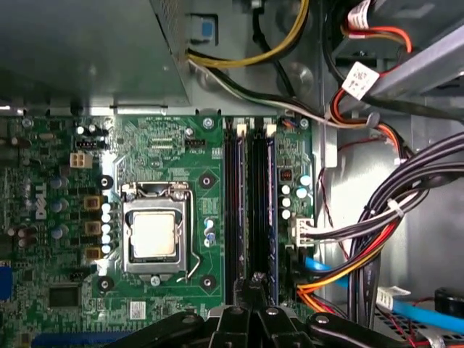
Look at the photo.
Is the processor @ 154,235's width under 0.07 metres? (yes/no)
yes

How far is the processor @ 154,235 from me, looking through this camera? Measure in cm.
20.6 centimetres

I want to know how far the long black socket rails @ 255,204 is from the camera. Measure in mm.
208 millimetres

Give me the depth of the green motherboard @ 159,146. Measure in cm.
21.4 centimetres

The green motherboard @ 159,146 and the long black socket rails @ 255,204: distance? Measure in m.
0.083 metres

